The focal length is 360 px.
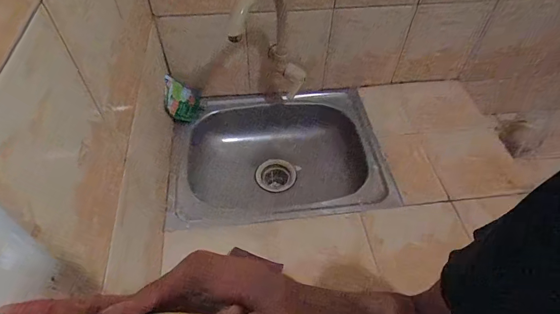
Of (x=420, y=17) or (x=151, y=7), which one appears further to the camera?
(x=420, y=17)

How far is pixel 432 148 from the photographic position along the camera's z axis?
2.743 ft

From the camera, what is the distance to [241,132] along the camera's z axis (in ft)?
3.180

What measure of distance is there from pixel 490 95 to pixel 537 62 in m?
0.141

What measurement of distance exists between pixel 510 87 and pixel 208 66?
85.6 cm

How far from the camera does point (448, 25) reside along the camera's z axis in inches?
36.31

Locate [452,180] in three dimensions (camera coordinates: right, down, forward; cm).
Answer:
(38.0, 5.2, 79.0)

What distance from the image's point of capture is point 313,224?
72.6cm

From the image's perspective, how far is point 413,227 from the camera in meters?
0.710

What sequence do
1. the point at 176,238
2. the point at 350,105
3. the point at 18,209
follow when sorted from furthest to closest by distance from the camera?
the point at 350,105 → the point at 176,238 → the point at 18,209

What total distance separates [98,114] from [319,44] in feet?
1.987

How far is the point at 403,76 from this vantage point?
0.958 m

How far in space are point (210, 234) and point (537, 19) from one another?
0.961 metres

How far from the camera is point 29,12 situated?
0.313 metres

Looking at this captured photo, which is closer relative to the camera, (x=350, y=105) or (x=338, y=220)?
(x=338, y=220)

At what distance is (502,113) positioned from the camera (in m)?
1.080

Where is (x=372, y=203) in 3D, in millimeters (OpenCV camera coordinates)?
(197, 99, 762)

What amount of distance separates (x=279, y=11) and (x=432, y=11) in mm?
372

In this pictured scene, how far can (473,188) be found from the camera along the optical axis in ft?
2.539

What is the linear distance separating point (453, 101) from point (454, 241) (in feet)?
1.629

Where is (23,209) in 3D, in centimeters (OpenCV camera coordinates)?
(-20.5, 4.2, 28.7)

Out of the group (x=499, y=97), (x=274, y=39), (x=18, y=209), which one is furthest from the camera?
(x=499, y=97)

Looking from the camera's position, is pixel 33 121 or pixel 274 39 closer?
pixel 33 121
